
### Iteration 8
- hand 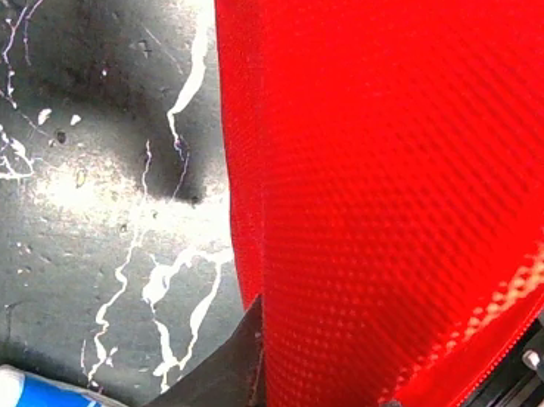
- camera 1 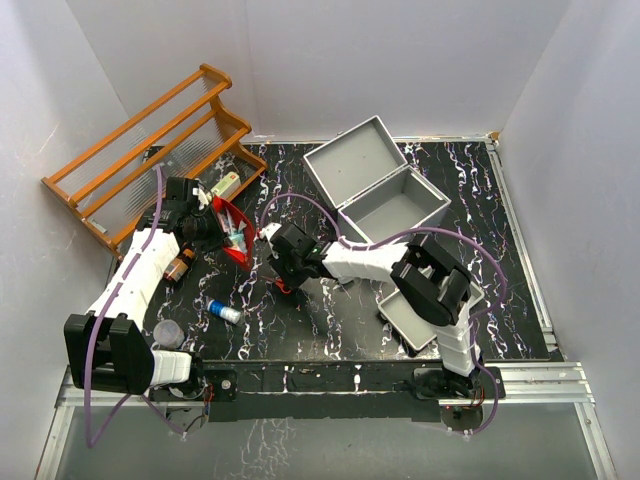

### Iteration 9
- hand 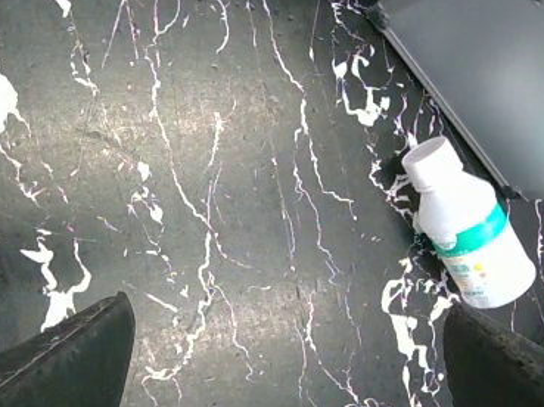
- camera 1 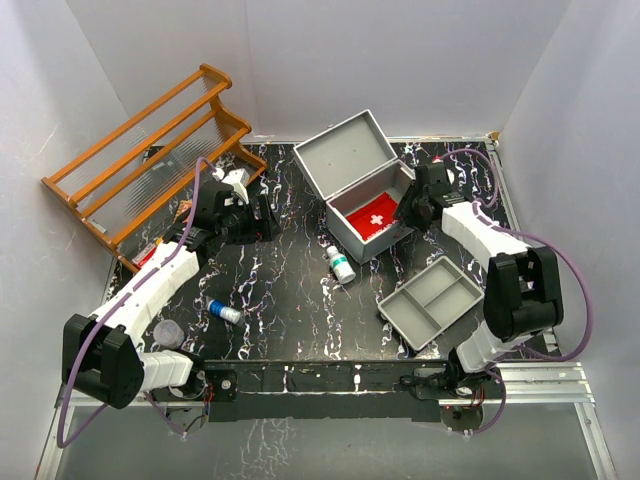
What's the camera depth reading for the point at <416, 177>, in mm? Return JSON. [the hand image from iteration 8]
{"estimate_mm": 63}

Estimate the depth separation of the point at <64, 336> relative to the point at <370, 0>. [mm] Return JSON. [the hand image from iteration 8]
{"estimate_mm": 200}

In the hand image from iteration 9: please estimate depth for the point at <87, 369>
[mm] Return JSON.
{"estimate_mm": 116}

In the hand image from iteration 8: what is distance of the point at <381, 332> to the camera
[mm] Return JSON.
{"estimate_mm": 66}

